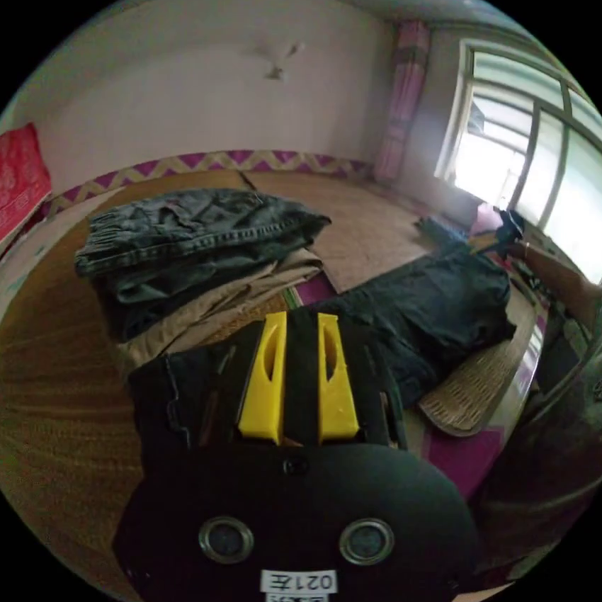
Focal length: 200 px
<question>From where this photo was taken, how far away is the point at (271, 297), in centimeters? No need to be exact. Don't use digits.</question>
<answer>thirty-two centimetres</answer>
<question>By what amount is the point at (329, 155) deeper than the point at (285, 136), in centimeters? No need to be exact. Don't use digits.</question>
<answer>twenty-three centimetres</answer>
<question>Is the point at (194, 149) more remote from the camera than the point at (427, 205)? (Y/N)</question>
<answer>N</answer>
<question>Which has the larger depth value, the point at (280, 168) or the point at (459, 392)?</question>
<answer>the point at (280, 168)</answer>
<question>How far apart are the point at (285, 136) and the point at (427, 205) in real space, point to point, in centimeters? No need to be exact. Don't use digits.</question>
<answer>one hundred thirty-seven centimetres</answer>
